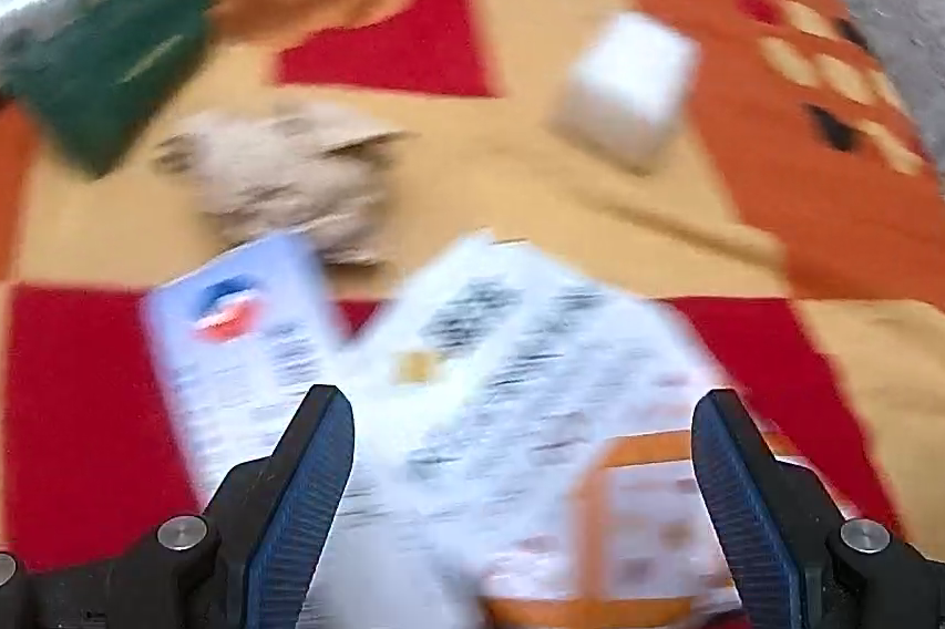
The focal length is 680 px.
[request] In an upside-down mirrored copy of this picture, flipped only top to bottom, which half holds the white block at (x=626, y=92): left or right?
[reply] right
[request] If each half of the frame held a separate inventory, which half's inventory, left or right, would contain the white block at (x=626, y=92)?
[reply] right
